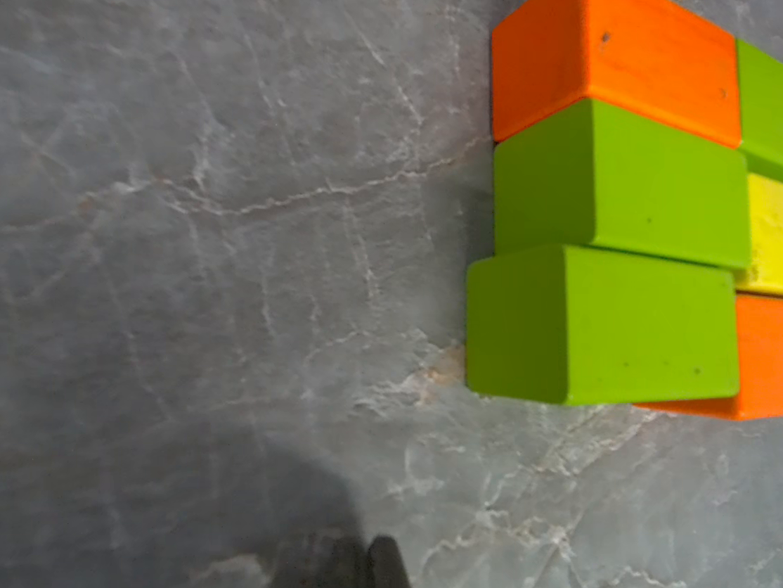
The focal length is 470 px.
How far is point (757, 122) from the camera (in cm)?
12.8
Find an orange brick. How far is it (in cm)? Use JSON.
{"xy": [599, 39], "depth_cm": 10.1}
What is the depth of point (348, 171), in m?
0.106
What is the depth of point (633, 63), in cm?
10.5
